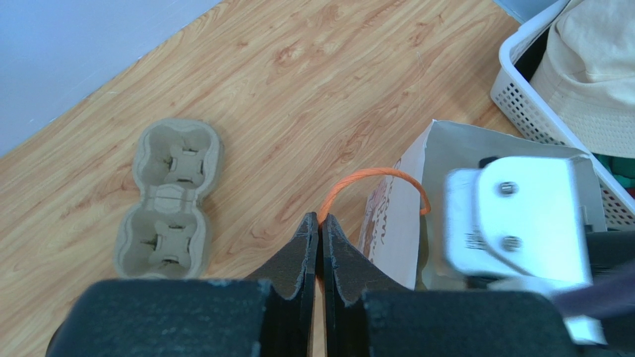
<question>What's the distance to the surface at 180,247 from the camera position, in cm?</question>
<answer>42.5cm</answer>
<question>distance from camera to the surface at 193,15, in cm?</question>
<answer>52.6cm</answer>
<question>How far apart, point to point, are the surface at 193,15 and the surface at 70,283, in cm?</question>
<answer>44.0cm</answer>
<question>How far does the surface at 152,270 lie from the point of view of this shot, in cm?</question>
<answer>38.8cm</answer>
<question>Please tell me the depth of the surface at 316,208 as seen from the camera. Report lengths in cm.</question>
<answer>47.2cm</answer>
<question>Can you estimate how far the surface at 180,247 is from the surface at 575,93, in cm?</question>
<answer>55.3cm</answer>
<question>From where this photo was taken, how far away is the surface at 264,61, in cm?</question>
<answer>52.4cm</answer>
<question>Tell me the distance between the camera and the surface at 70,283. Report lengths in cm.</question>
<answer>42.7cm</answer>
